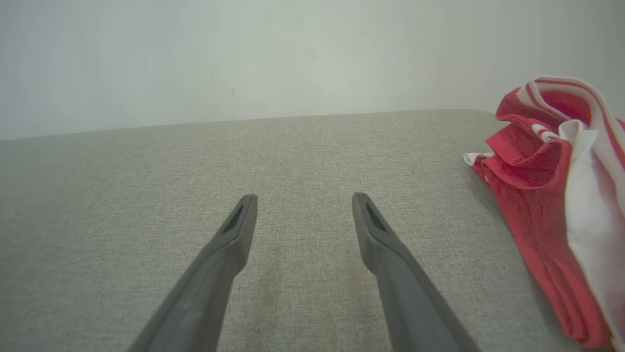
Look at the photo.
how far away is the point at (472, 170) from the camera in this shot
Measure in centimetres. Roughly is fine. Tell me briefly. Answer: In this image, the depth of the point at (472, 170) is roughly 23 centimetres.
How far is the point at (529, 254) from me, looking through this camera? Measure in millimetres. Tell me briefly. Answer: The distance between the lens and the point at (529, 254) is 157 millimetres.
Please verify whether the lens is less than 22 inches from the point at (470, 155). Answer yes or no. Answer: Yes
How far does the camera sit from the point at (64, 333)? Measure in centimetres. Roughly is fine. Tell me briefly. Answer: Along the camera's viewing axis, the point at (64, 333) is 13 centimetres out.
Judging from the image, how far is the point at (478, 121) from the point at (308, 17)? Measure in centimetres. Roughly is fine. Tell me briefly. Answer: The straight-line distance between the point at (478, 121) and the point at (308, 17) is 34 centimetres.
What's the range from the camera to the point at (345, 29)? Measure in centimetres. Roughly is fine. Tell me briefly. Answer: In camera coordinates, the point at (345, 29) has a depth of 45 centimetres.
